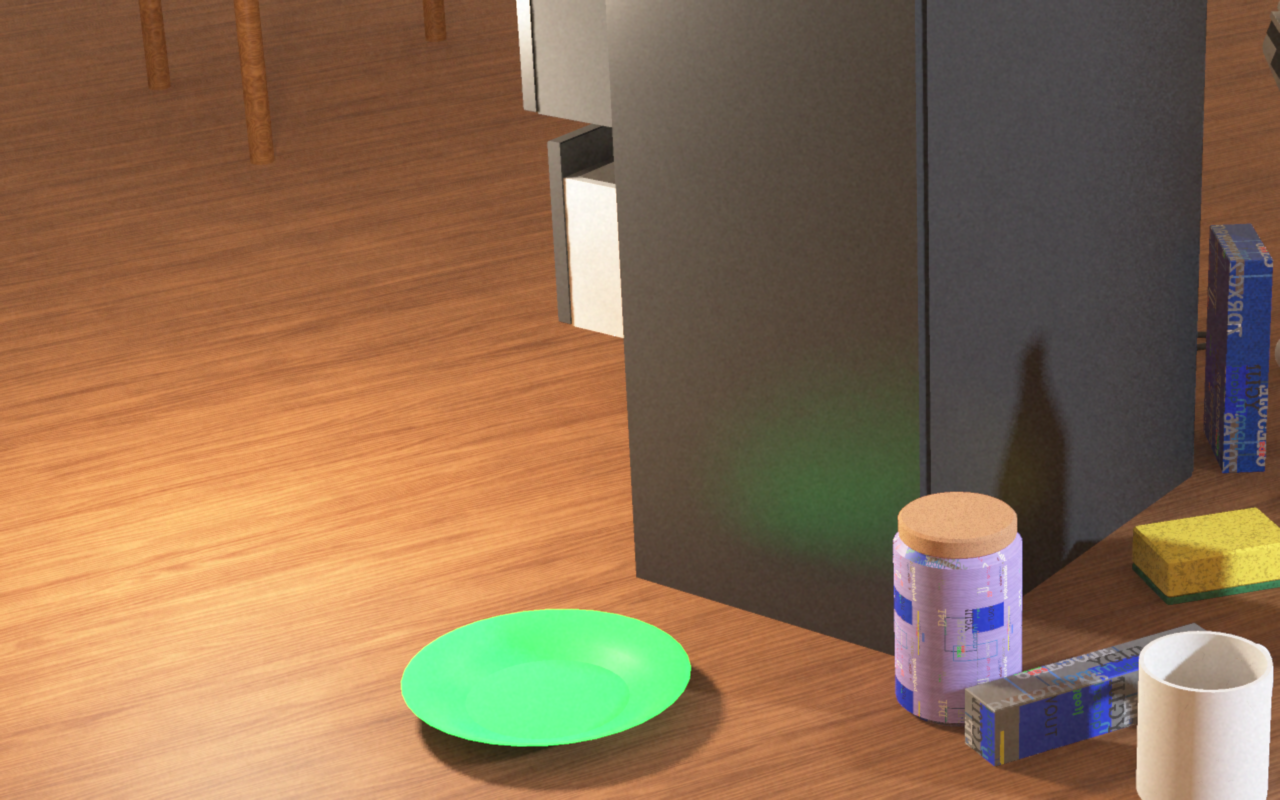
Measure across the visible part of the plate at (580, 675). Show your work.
Physical span ≈ 20.3 cm
Edge pixels: (402, 688), (690, 667)
Apparent span = √((690 - 402)² + (688 - 667)²) = 289 px
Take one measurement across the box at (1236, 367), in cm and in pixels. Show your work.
Physical span ≈ 20.2 cm
Edge pixels: (1234, 472), (1241, 224)
Apparent span = √((1241 - 1234)² + (472 - 224)²) = 248 px
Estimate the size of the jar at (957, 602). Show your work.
Physical span ≈ 16.0 cm
Edge pixels: (957, 492), (957, 726)
Apparent span = 726 - 492 = 234 px
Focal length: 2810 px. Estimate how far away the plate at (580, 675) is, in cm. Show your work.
Distance = focal length · physical span / apparent span = 2810 · 20.3 / 289 = 197.4 cm
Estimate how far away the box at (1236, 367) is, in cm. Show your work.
Distance = focal length · physical span / apparent span = 2810 · 20.2 / 248 = 228.9 cm
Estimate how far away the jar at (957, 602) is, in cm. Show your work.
Distance = focal length · physical span / apparent span = 2810 · 16.0 / 234 = 192.1 cm
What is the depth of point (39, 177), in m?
3.211
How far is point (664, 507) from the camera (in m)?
2.124
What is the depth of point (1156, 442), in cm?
223.1
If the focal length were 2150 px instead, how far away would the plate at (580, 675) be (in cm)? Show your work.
Distance = focal length · physical span / apparent span = 2150 · 20.3 / 289 = 151.0 cm
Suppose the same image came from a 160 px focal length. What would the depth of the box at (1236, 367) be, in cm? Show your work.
Distance = focal length · physical span / apparent span = 160 · 20.2 / 248 = 13.0 cm
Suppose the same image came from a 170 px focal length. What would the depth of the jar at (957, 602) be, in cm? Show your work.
Distance = focal length · physical span / apparent span = 170 · 16.0 / 234 = 11.6 cm
